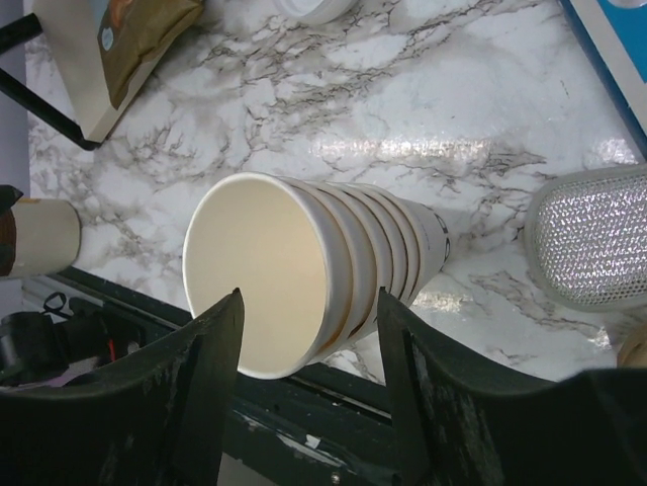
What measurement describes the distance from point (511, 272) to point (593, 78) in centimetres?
14.1

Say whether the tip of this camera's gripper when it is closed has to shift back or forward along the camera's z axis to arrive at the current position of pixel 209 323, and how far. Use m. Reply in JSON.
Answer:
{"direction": "back", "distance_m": 0.040}

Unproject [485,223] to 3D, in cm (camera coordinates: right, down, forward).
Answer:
(12.2, -1.7, 30.2)

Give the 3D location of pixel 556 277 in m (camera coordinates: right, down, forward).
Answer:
(0.155, 0.022, 0.266)

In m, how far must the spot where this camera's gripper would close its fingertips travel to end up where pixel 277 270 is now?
0.058

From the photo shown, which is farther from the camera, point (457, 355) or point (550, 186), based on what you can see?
point (550, 186)

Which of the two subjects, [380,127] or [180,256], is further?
[180,256]

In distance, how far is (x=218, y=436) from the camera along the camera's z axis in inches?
4.55

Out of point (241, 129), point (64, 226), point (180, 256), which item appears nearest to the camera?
point (241, 129)

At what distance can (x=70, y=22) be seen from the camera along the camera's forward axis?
538 mm

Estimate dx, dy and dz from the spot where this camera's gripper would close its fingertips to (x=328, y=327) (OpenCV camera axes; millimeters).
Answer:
(7, 12, 4)

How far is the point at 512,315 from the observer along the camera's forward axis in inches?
11.74

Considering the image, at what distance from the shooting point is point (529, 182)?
0.284 meters

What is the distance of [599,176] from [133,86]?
495 millimetres

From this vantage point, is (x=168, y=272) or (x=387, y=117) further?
(x=168, y=272)

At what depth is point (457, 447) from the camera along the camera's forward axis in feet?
0.209

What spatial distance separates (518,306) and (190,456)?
0.269 metres

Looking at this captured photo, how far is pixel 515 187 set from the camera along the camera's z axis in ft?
0.948

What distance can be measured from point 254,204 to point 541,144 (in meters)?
0.214

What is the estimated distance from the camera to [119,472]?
2.57 inches

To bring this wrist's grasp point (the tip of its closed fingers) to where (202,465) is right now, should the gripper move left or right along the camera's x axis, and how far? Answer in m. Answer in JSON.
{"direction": "left", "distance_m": 0.026}

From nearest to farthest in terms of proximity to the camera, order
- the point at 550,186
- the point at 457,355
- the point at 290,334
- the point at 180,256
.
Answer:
the point at 457,355, the point at 290,334, the point at 550,186, the point at 180,256

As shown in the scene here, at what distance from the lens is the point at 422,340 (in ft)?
0.304

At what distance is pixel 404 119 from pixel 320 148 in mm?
85

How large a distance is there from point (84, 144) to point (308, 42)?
14.88 inches

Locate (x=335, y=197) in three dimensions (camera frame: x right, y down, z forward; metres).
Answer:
(0.004, -0.021, 0.174)

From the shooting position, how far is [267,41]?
0.397m
